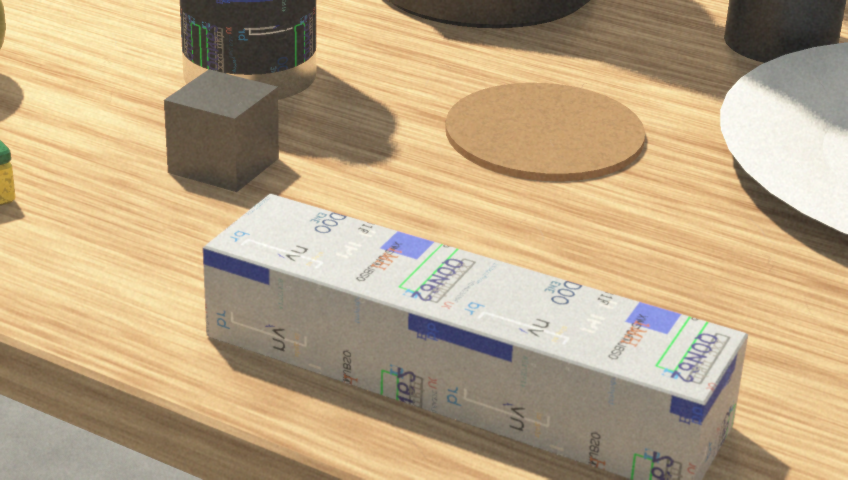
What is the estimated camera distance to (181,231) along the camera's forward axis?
0.68m

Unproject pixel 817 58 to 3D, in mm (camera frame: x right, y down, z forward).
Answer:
(199, -92, 820)

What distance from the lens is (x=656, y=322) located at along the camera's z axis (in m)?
0.56

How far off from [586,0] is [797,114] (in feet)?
0.55

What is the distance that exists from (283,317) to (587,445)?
0.12m

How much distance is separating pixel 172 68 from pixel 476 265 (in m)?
0.29

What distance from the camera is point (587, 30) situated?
87.5 cm

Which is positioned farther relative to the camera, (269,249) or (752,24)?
(752,24)

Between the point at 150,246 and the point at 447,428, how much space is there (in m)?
0.17

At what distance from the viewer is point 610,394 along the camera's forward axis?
538mm

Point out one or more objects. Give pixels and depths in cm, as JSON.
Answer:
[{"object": "coaster", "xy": [545, 131], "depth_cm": 76.2}]

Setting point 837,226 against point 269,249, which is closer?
point 269,249

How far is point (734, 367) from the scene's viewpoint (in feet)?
1.81

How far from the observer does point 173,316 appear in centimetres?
62.7

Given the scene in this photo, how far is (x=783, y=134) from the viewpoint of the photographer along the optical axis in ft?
2.47

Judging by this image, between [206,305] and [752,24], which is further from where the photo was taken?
[752,24]

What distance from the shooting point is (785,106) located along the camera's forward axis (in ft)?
2.55

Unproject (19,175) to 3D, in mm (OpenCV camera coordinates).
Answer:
(-179, -28, 718)
